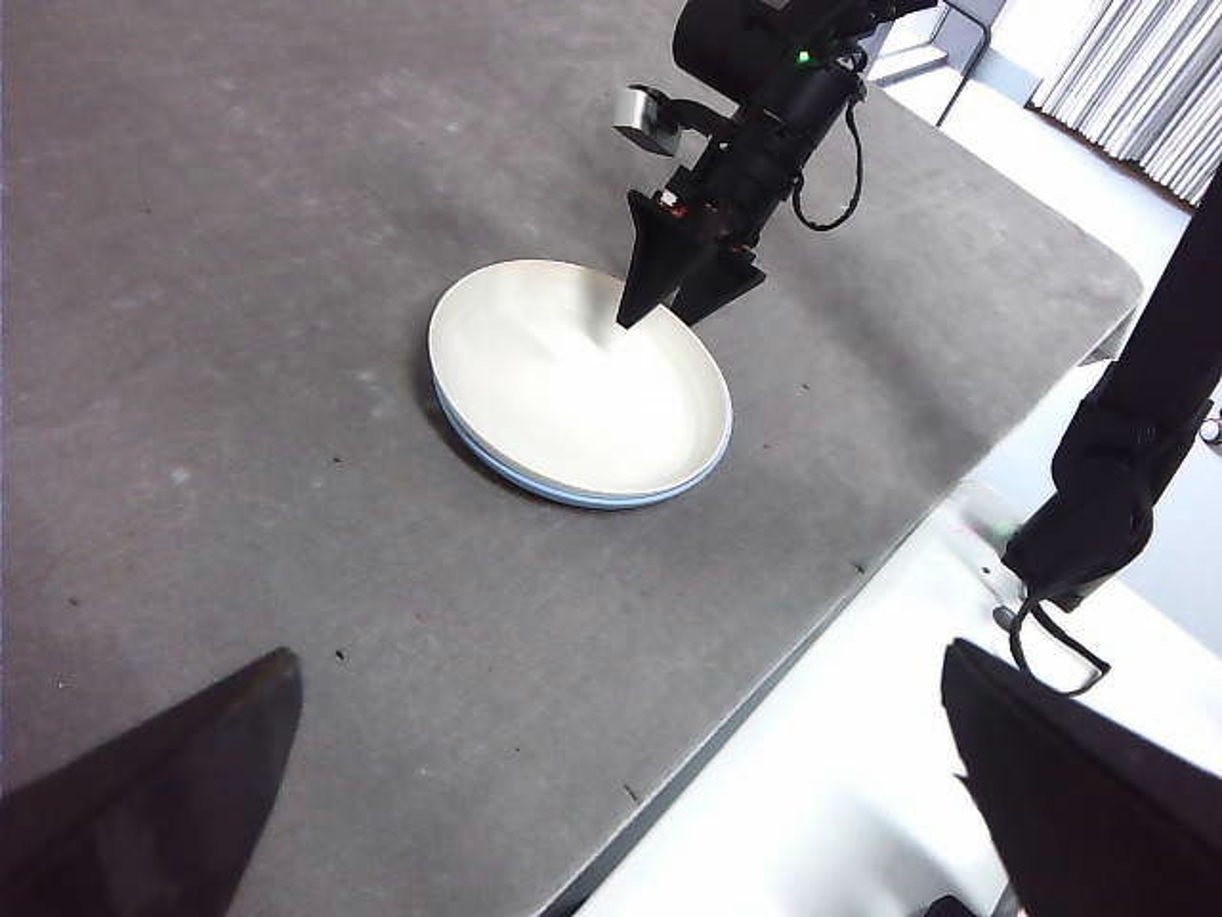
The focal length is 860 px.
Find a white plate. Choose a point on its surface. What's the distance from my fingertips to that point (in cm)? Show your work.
Where the fingertips would meet: at (632, 667), depth: about 12.3 cm
White plate: at (596, 409), depth: about 57.1 cm
Forward = object depth - fingertip depth = 57.1 - 12.3 = 44.8 cm
Right of the fingertips: about -2.0 cm
Down from the fingertips: about -6.3 cm
Distance = sqrt(forward^2 + right^2 + down^2) = sqrt(44.8^2 + (-2.0)^2 + (-6.3)^2) = 45.3 cm
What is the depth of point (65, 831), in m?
0.078
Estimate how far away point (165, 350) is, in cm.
51.5
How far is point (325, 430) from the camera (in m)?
0.511
